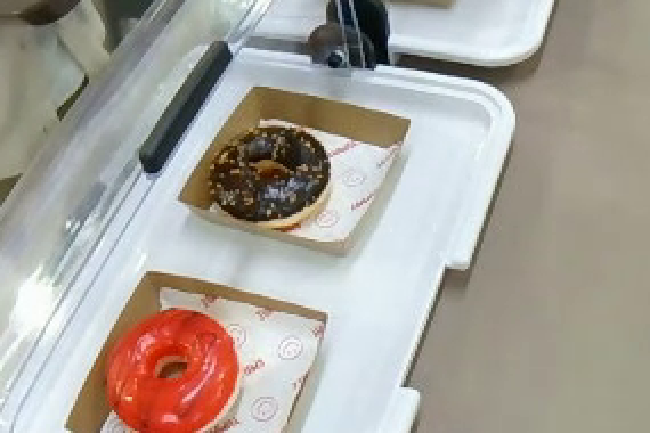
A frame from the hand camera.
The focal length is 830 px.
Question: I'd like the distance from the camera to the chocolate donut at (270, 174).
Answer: Around 61.4 cm

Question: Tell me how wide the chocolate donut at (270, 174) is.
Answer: Around 9.1 cm

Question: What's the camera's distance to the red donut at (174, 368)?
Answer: Around 53.4 cm

